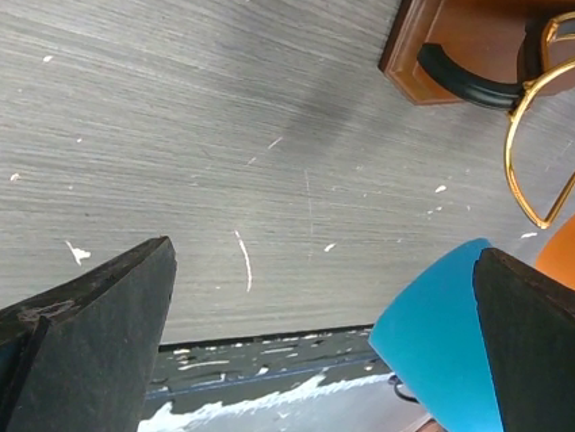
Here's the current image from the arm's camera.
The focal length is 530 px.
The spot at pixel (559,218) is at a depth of 610 mm.
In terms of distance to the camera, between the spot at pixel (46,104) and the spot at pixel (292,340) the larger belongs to the spot at pixel (292,340).
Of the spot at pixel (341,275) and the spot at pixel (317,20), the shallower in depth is the spot at pixel (317,20).
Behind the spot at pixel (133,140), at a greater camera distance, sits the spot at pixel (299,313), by 218 mm.
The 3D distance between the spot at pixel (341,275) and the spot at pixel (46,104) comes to 297 mm.
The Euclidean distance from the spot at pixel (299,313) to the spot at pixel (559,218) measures 348 mm.
